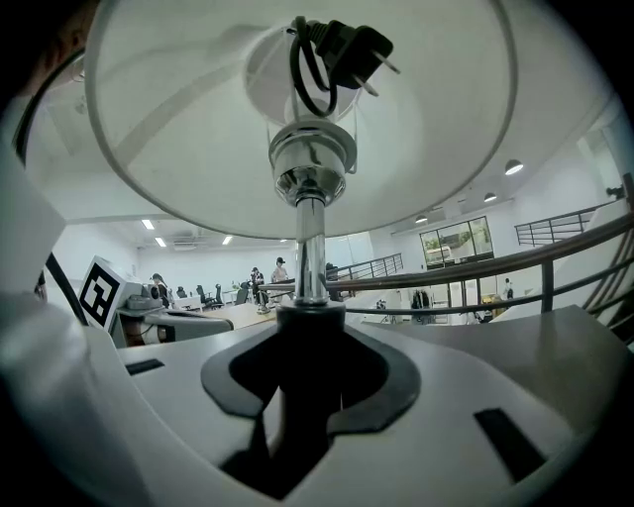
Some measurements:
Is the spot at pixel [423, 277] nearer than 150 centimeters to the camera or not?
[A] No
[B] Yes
[B] Yes

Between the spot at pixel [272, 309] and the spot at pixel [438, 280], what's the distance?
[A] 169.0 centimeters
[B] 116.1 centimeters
[A] 169.0 centimeters

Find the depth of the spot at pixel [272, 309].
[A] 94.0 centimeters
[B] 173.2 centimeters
[B] 173.2 centimeters

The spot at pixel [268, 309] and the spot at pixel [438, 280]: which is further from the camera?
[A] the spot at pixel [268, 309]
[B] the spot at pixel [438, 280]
[A] the spot at pixel [268, 309]

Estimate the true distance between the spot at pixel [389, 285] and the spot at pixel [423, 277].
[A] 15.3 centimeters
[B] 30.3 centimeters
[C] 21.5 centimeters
[C] 21.5 centimeters

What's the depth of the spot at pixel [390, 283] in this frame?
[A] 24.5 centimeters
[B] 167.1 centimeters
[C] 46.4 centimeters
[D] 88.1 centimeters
[D] 88.1 centimeters

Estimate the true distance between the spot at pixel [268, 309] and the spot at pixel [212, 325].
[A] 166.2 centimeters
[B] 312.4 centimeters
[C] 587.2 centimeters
[A] 166.2 centimeters

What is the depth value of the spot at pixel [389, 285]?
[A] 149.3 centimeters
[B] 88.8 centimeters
[B] 88.8 centimeters

